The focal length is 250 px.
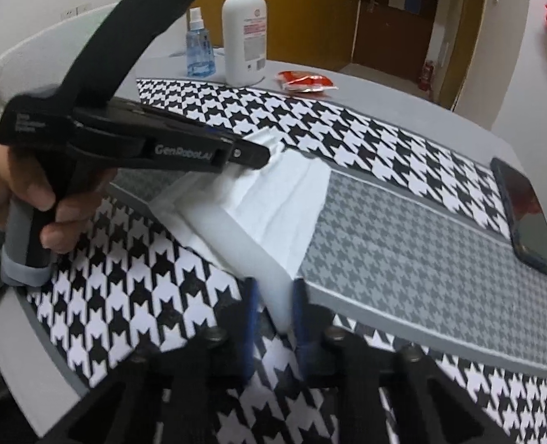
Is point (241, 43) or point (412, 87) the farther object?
point (412, 87)

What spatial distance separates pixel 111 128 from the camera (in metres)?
0.077

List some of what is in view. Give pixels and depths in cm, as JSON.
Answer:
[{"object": "cloth", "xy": [273, 203], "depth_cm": 16.8}]

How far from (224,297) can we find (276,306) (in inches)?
1.20

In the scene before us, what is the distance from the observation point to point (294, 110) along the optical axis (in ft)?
0.915

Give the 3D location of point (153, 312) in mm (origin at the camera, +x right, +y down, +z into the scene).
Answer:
(-69, 52, 126)

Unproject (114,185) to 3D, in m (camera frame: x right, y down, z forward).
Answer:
(-0.143, -0.033, 0.193)

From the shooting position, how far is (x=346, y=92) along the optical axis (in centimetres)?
32.6

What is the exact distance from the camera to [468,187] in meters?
0.204

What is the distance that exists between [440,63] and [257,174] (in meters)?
3.382

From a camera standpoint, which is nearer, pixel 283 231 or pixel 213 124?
pixel 283 231

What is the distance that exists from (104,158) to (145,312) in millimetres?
89

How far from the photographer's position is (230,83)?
323mm

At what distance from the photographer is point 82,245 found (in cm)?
15.2

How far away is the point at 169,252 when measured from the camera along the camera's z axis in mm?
152

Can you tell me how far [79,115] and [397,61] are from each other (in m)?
3.905

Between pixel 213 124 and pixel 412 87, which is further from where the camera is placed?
pixel 412 87

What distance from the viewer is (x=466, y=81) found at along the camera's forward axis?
3.921 ft
